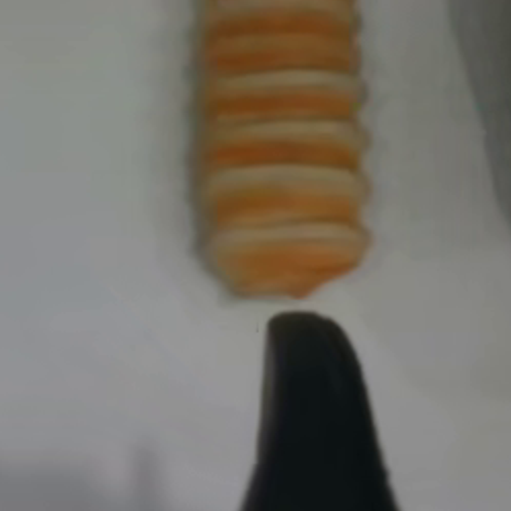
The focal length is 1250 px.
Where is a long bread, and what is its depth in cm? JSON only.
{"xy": [282, 103], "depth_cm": 45.6}
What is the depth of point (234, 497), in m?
0.09
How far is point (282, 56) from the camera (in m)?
0.46
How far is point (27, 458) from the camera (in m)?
0.45
